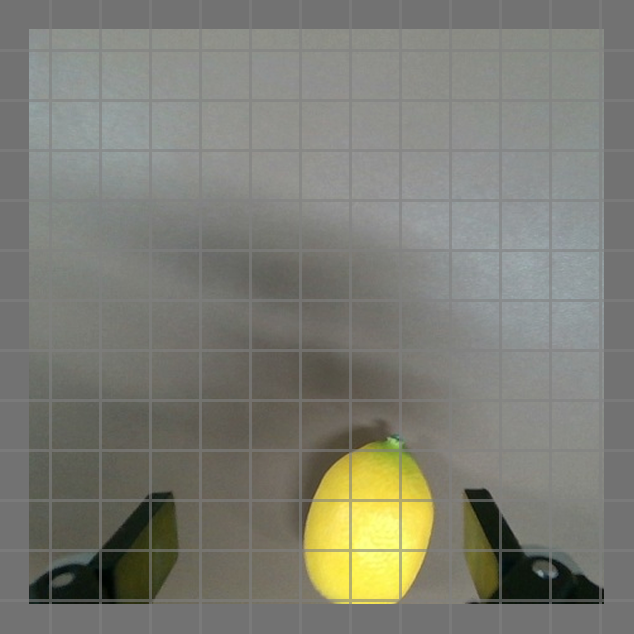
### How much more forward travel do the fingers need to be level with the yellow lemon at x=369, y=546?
4.0 cm

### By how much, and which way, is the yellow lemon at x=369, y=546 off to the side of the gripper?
1.8 cm to the right

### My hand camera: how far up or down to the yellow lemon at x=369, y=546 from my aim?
4.3 cm down

